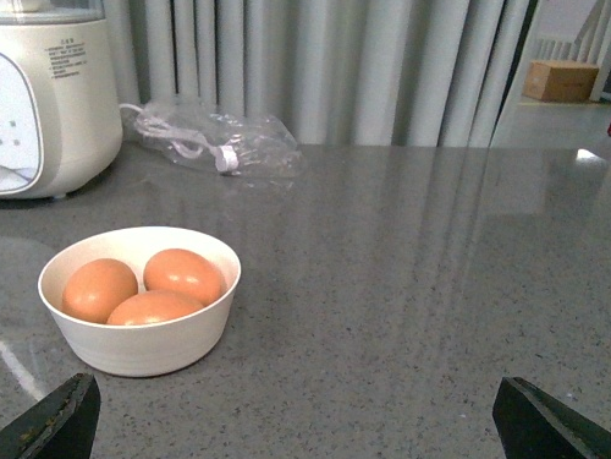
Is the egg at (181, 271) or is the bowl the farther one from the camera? The egg.
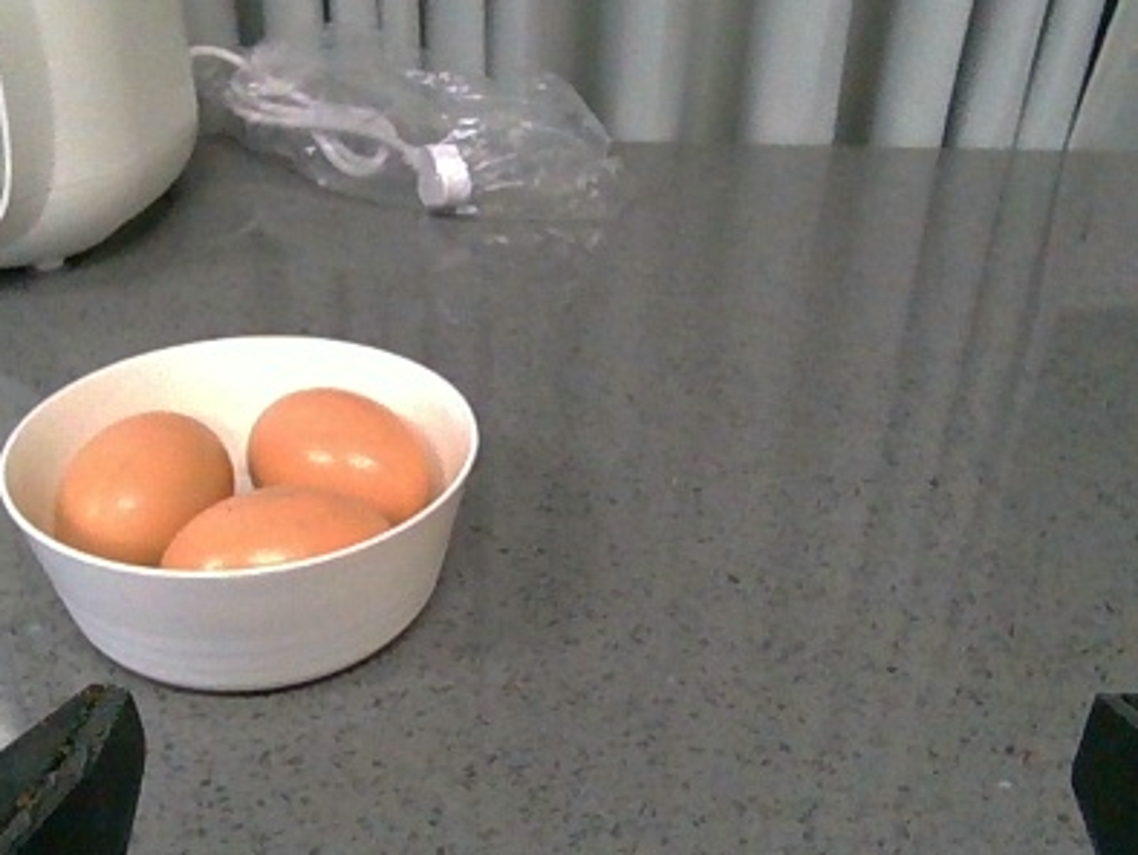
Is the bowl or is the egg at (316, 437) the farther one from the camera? The egg.
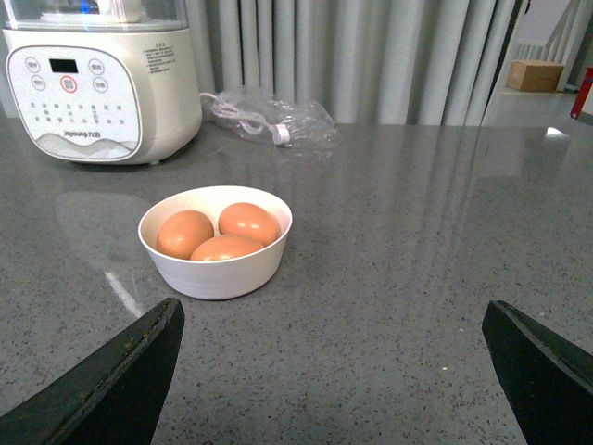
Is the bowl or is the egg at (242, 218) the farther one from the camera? The egg.
